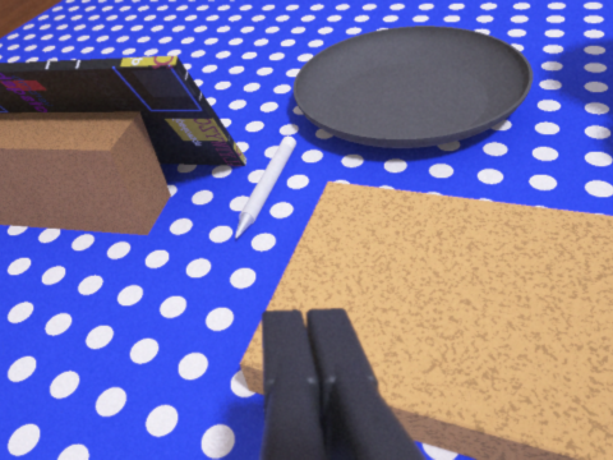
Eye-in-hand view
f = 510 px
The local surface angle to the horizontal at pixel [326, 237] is 0°.
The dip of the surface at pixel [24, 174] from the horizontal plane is 90°.
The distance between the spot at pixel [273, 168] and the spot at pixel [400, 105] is 100 mm.
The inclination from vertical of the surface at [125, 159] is 0°.
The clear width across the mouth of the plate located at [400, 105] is 140 mm.
